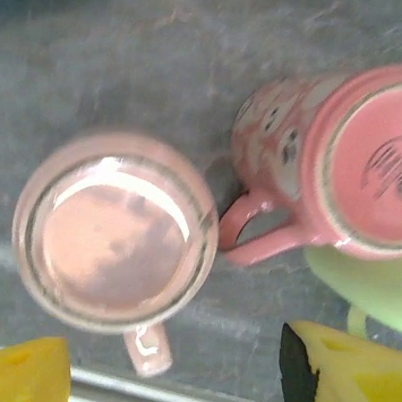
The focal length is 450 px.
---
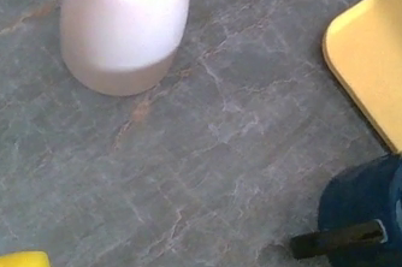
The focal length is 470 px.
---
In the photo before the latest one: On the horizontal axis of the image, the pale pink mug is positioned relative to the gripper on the right.
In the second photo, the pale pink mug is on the left.
